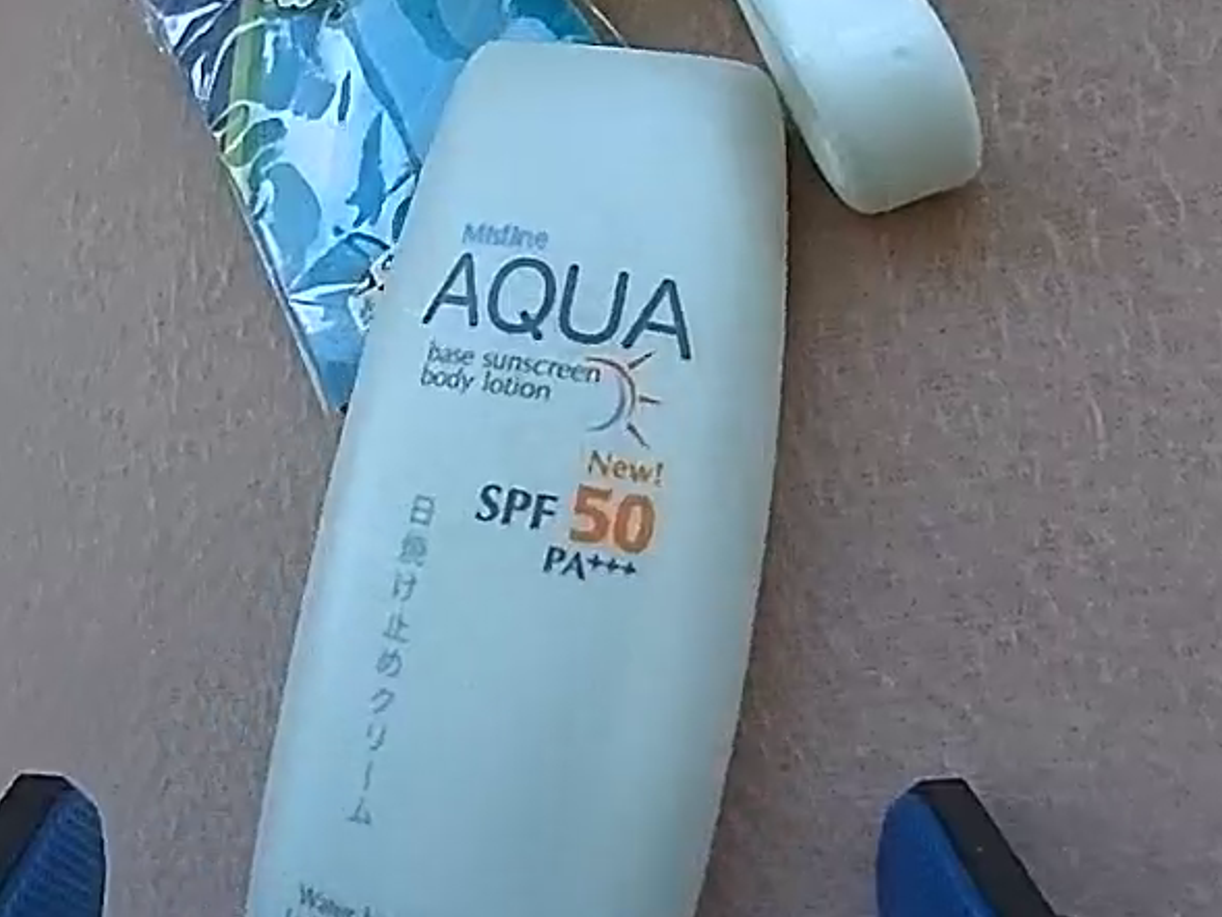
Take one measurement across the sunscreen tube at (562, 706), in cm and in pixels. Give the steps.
Physical span ≈ 4.4 cm
Opposite edges: (293, 652), (731, 740)
Span in the image = √((731 − 293)² + (740 − 652)²) = 447 px
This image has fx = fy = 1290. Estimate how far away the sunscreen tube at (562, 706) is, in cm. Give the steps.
Distance = focal length × physical span ÷ span in the image = 1290 × 4.4 ÷ 447 = 12.7 cm
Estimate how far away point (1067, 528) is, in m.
0.115
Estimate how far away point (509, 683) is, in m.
0.119
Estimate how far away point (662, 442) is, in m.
0.122
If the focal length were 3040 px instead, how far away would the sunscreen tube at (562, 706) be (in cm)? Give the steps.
Distance = focal length × physical span ÷ span in the image = 3040 × 4.4 ÷ 447 = 29.9 cm
